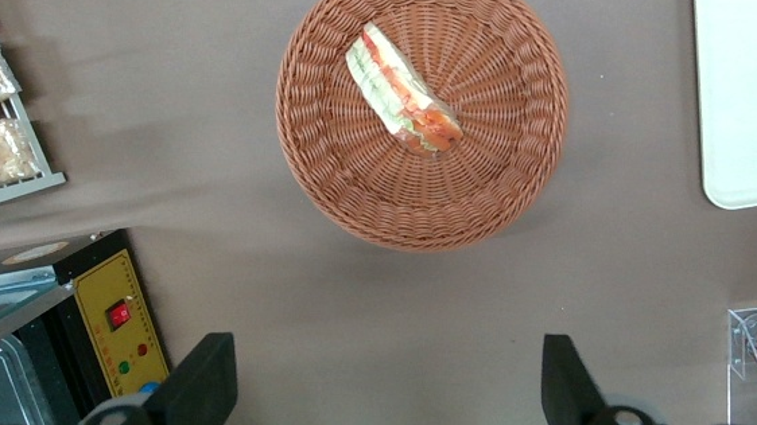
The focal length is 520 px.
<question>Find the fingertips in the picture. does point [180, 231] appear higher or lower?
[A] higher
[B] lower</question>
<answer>A</answer>
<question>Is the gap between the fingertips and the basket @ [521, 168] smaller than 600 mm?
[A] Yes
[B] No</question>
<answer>A</answer>
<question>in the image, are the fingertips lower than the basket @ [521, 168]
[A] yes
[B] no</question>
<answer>A</answer>
